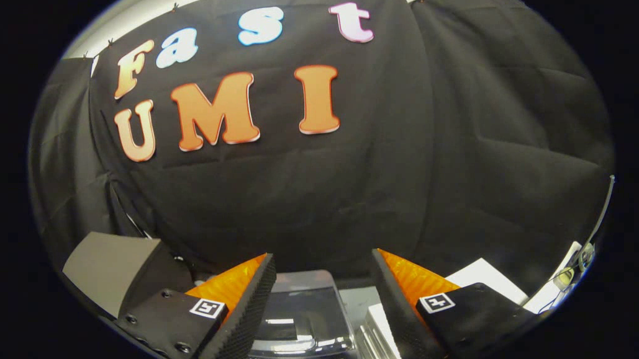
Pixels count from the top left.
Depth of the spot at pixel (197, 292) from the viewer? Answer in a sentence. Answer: The spot at pixel (197, 292) sits 3.0 in from the camera.
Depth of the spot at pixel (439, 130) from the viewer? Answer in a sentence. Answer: The spot at pixel (439, 130) sits 34.5 in from the camera.
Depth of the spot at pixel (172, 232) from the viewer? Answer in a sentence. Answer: The spot at pixel (172, 232) sits 36.5 in from the camera.
